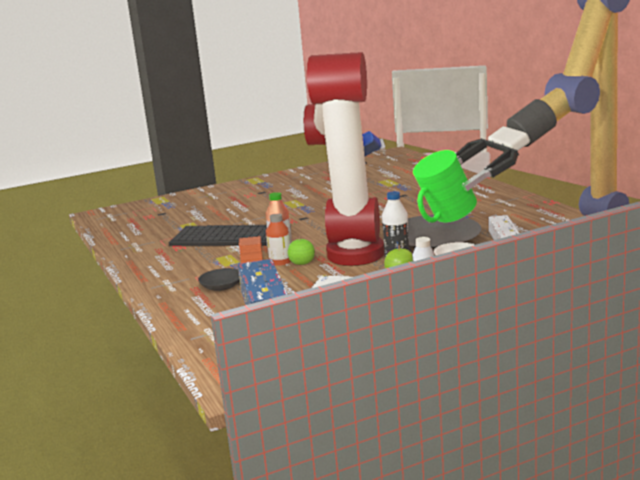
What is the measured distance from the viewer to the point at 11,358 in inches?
133.96

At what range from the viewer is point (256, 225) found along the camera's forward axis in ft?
7.611

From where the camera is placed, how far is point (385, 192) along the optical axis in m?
2.558

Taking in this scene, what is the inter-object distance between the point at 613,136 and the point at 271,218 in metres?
0.788

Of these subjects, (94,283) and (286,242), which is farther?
(94,283)

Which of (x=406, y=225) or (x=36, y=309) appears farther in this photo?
(x=36, y=309)

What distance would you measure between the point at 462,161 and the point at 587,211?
379mm

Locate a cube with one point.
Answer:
[250,249]

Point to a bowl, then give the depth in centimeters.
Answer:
(219, 279), 200.6 centimeters

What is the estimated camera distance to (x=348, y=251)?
202.3 centimetres

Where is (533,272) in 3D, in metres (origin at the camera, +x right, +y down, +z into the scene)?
(0.358, 0.055, 1.448)

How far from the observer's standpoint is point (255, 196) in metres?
2.636

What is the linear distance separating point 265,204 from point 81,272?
1988mm

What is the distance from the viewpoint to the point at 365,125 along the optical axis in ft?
21.189

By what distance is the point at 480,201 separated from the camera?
94.47 inches

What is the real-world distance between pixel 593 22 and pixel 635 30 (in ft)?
9.338

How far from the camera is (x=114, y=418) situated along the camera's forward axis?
114.19 inches

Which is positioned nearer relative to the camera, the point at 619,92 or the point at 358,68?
the point at 358,68

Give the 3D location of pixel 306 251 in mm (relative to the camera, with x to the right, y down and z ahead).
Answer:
(-32, 27, 2032)
